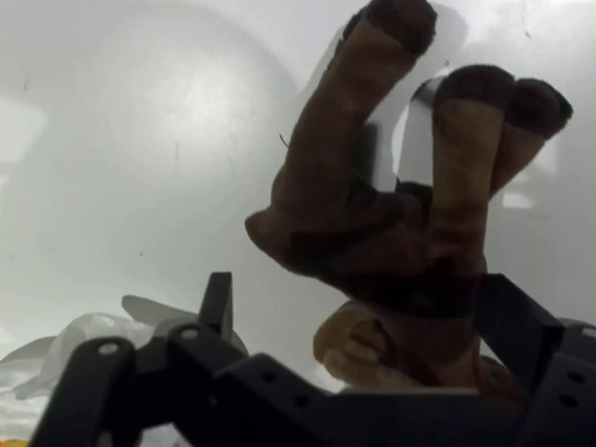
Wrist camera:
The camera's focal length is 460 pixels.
**Question:** Point (x=350, y=59) — depth (inches)?
**Answer:** 6.9 inches

**Question:** How far does the camera sit from point (x=243, y=339) (inches)?
**Answer:** 11.0 inches

**Question:** Depth order question: does point (x=6, y=331) come after point (x=84, y=22) going away from the camera?
**Answer:** yep

**Question:** What distance separates point (x=22, y=124) from the camera (inches)?
**Answer:** 10.2 inches

**Question:** Please compute the straight-line distance between point (x=350, y=59) and point (x=22, y=124). Use inches.
**Answer:** 7.9 inches

